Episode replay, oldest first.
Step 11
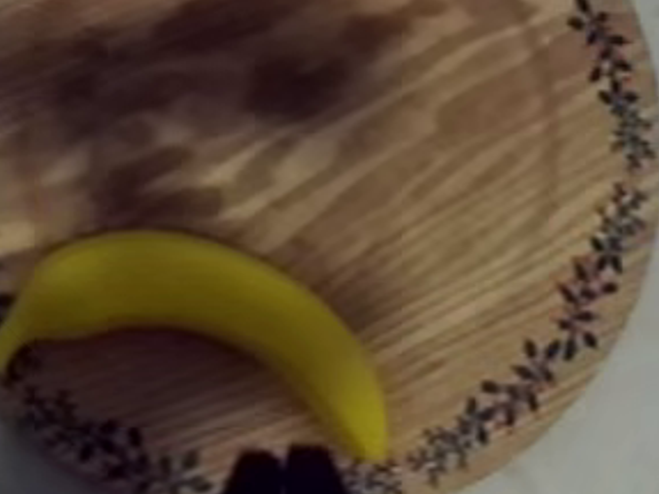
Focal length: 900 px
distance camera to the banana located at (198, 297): 29.4 cm
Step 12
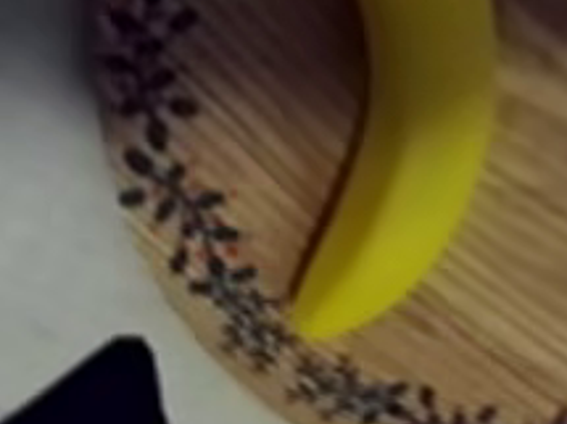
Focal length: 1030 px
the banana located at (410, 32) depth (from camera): 23.3 cm
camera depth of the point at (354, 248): 25.8 cm
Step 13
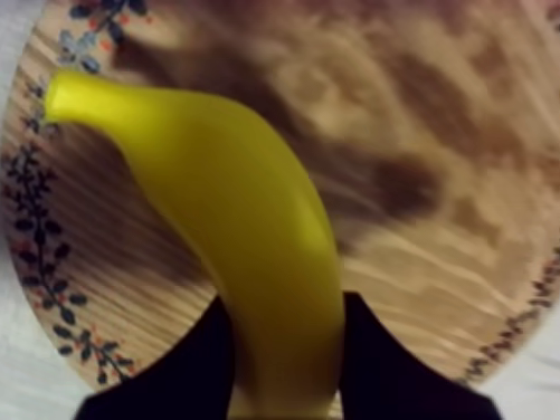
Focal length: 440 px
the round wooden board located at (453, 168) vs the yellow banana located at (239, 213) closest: the yellow banana
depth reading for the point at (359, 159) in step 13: 17.1 cm
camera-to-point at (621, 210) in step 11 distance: 35.0 cm
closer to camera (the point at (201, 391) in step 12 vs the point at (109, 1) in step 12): the point at (109, 1) in step 12
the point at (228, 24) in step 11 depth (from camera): 33.2 cm
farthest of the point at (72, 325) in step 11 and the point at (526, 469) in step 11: the point at (526, 469) in step 11
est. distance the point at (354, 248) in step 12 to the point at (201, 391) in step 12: 8.0 cm
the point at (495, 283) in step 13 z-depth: 21.5 cm
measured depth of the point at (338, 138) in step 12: 27.1 cm
